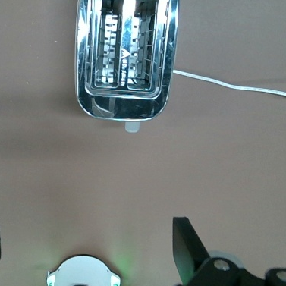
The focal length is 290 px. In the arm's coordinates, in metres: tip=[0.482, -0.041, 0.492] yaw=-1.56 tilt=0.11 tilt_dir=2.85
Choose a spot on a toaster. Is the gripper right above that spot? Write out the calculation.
Toaster: at (126, 58)
Spot straight below the gripper: (103, 110)
Error right in the image ≈ 0.036 m
Error up in the image ≈ 0.082 m
Image right, in the arm's axes = (cos(yaw), sin(yaw)) = (cos(-1.56), sin(-1.56)) = (0.011, -1.000)
Image up, in the arm's axes = (-sin(yaw), cos(yaw)) = (1.000, 0.011)
Move = error right × image right + error up × image up = 0.036 × (0.011, -1.000) + 0.082 × (1.000, 0.011) = (0.082, -0.035) m
Goal = tip + move = (0.482, -0.041) + (0.082, -0.035) = (0.564, -0.076) m
Length of the move = √(0.082² + (-0.035)²) = 0.089 m
Lined up (within 0.02 m)? 0.089 ≥ 0.02, so no
